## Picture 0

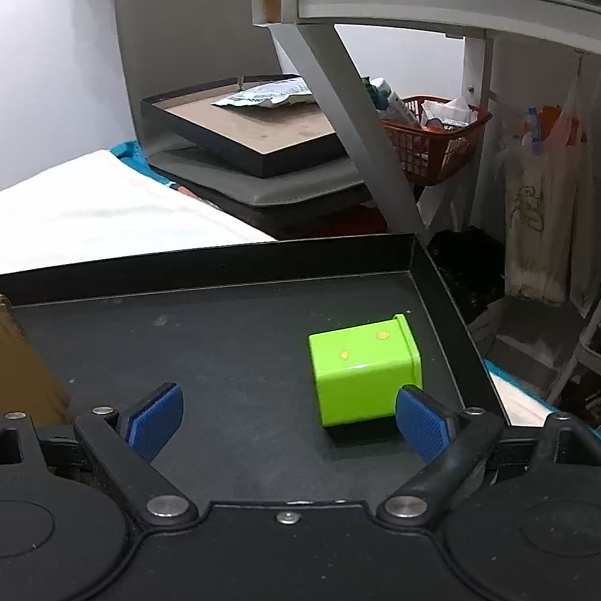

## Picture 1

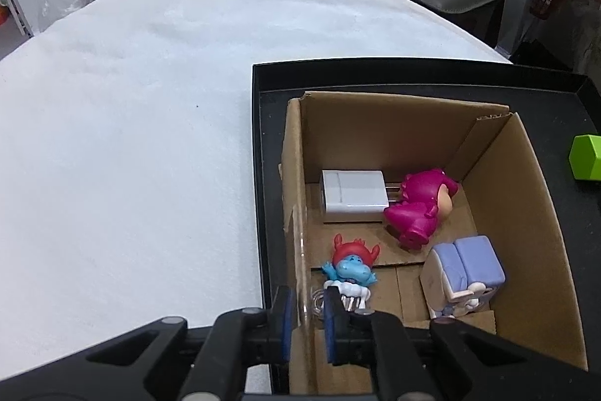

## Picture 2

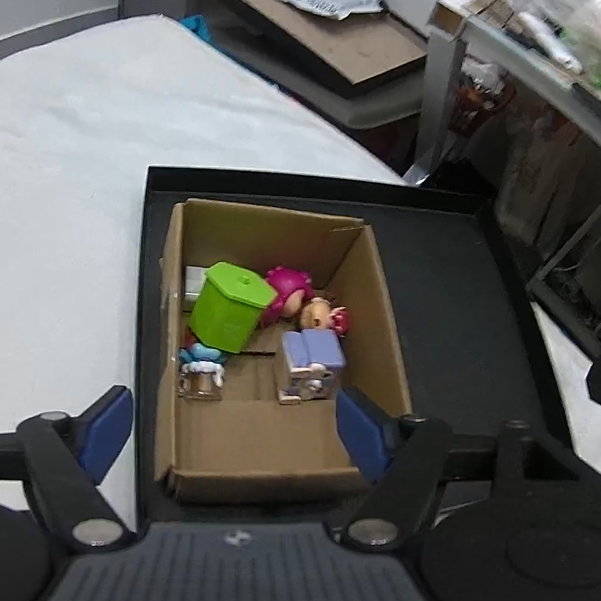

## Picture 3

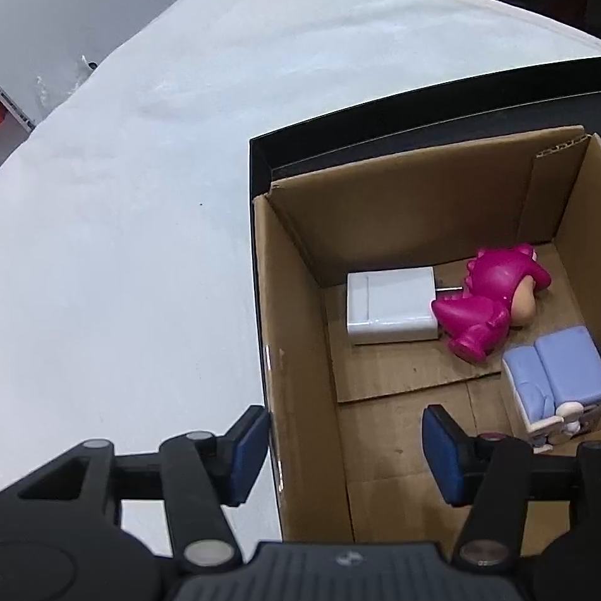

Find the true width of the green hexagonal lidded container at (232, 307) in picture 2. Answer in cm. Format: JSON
{"value_cm": 5.0}

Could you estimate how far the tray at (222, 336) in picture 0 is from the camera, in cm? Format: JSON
{"value_cm": 26.6}

